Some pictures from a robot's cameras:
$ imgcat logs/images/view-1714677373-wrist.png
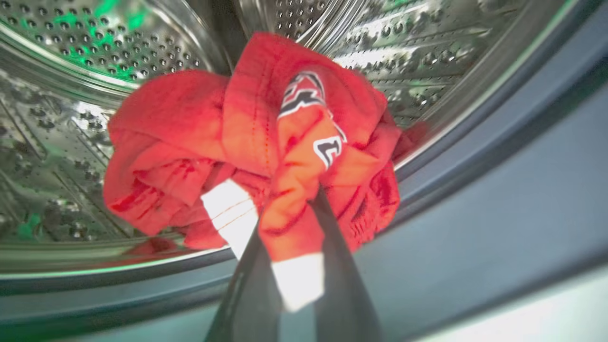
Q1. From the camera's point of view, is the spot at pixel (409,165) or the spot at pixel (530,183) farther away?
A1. the spot at pixel (409,165)

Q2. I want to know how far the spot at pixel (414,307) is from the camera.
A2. 12.4 cm

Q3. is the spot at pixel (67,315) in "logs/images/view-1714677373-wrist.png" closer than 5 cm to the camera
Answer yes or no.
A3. no

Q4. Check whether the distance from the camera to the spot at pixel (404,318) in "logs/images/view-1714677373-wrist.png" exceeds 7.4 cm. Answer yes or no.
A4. yes

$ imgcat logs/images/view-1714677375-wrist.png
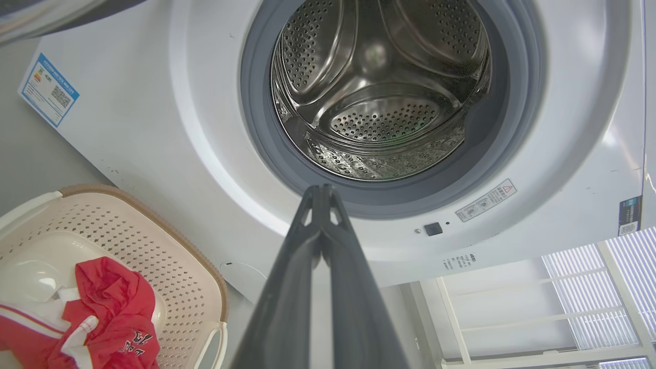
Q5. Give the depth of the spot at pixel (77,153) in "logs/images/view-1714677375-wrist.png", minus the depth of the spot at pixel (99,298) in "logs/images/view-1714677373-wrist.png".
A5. 30.8 cm

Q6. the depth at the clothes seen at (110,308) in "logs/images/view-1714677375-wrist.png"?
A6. 33.7 cm

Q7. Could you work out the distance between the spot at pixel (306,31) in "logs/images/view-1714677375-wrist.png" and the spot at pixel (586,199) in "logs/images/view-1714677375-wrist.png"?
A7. 60.0 cm

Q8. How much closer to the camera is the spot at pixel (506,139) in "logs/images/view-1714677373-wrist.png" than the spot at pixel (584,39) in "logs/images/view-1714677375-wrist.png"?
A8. 10.7 cm

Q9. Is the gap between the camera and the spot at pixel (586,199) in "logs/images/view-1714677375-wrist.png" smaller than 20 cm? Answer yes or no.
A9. no

